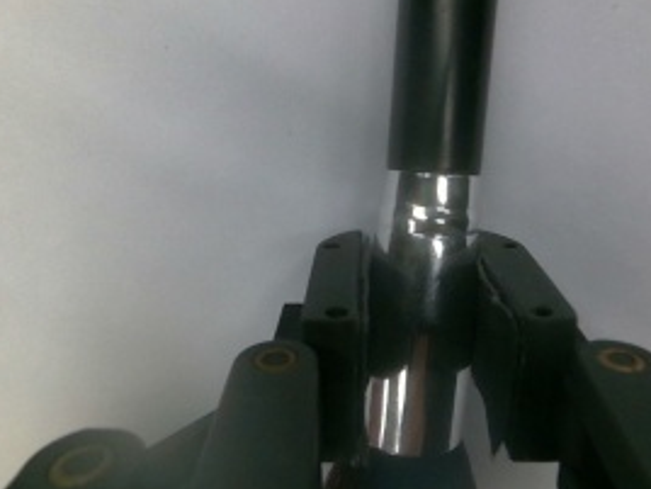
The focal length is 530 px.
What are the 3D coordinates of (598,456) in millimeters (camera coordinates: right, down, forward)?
(31, 24, 58)

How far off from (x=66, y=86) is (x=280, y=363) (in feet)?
0.247

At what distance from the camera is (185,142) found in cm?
10.6

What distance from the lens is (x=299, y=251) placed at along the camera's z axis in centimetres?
10.9

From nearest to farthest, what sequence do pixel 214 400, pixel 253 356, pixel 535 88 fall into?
pixel 253 356 → pixel 535 88 → pixel 214 400

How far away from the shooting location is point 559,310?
6.7 cm

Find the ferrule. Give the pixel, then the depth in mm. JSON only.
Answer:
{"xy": [426, 254], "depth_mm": 74}

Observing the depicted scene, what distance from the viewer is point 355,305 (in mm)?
70

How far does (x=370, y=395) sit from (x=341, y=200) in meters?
0.041

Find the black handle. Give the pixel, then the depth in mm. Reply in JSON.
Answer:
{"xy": [443, 62], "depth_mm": 69}

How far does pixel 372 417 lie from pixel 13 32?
9.8 cm

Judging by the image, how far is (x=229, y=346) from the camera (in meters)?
0.115

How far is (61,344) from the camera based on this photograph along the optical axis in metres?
0.119

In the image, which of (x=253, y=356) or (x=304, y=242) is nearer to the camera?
(x=253, y=356)

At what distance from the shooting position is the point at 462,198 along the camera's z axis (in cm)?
7.3

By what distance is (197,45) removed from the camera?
0.335ft

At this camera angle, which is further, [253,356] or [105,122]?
[105,122]

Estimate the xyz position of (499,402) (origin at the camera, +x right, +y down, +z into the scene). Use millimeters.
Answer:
(25, 22, 73)
